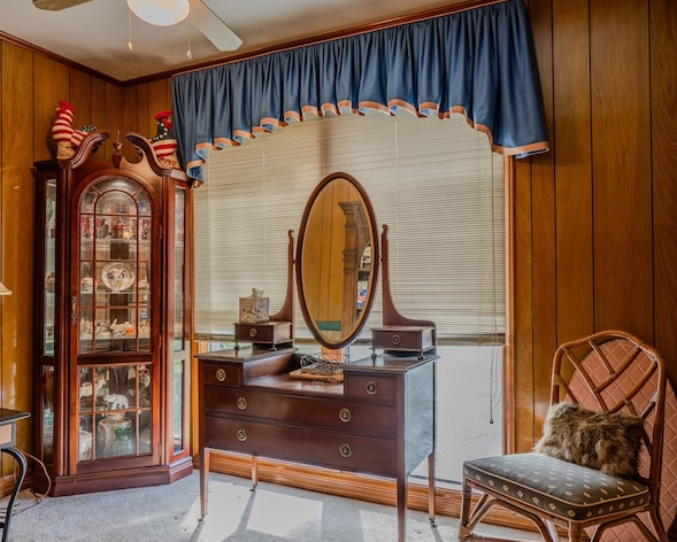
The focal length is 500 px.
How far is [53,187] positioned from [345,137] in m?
1.80

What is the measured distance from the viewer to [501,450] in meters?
2.61

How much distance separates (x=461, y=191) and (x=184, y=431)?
2341mm

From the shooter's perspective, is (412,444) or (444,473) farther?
(444,473)

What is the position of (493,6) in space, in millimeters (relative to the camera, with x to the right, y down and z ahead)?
(771, -1315, 2484)

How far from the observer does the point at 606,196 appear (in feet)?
7.65

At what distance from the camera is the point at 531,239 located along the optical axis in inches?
97.4

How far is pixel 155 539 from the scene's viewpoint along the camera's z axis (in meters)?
2.38

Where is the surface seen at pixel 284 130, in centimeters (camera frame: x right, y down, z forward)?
(-34, -88, 314)

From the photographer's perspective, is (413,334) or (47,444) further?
(47,444)

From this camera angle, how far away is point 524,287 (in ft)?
8.15

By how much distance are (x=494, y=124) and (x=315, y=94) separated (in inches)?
40.9

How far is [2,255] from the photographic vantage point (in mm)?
2946

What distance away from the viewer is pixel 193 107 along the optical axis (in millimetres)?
3269

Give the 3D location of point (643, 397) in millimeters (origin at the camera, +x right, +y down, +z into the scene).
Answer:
(1354, 565, 2196)

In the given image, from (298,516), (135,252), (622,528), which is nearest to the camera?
(622,528)

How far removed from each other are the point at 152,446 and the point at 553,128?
2.91 meters

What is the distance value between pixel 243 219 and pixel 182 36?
1131mm

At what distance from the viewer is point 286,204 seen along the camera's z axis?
310 cm

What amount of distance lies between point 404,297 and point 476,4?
1551 mm

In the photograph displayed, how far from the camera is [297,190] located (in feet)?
10.1

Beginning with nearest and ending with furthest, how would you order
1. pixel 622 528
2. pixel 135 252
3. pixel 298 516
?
pixel 622 528 < pixel 298 516 < pixel 135 252
